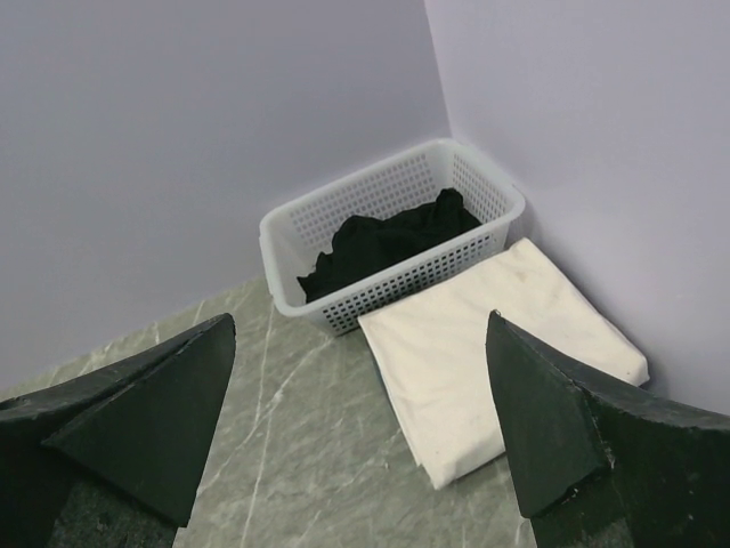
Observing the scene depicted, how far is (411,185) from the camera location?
0.76 m

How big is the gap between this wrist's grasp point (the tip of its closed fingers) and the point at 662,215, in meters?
0.33

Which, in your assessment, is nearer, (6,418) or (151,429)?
(6,418)

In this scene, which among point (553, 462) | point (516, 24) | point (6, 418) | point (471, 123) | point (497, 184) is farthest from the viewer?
point (471, 123)

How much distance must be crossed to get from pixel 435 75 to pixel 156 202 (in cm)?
47.1

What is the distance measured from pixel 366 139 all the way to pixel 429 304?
31.2cm

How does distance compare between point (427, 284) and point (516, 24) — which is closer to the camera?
point (516, 24)

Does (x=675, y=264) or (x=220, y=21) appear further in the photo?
(x=220, y=21)

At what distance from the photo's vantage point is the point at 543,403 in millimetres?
97

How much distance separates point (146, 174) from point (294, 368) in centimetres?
35.6

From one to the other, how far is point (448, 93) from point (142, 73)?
1.421ft

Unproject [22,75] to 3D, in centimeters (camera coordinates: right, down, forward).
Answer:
(-42.7, -23.7, 53.8)

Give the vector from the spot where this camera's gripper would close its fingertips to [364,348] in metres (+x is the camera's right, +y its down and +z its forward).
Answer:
(-0.008, 0.086, 0.462)

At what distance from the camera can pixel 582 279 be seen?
0.53 m

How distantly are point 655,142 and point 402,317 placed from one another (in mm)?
323

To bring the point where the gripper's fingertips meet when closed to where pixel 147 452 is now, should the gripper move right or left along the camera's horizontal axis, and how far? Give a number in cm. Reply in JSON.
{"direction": "left", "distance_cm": 4.3}

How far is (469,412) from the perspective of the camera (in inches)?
17.61

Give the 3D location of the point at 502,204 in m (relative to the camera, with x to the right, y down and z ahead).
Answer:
(0.173, -0.090, 0.604)

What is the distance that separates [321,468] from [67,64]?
1.882 feet

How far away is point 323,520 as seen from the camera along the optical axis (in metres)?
0.46

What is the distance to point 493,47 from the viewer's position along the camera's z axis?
50.8 centimetres

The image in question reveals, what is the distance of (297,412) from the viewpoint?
569mm

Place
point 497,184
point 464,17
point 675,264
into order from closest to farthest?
point 675,264 < point 464,17 < point 497,184

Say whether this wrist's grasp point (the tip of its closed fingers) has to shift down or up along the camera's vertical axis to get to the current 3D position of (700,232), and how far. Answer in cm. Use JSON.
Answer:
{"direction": "up", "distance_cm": 4.8}

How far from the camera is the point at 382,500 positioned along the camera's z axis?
1.510 ft

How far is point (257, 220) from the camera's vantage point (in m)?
0.75

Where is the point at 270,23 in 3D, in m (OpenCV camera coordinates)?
(-0.136, -0.326, 0.584)
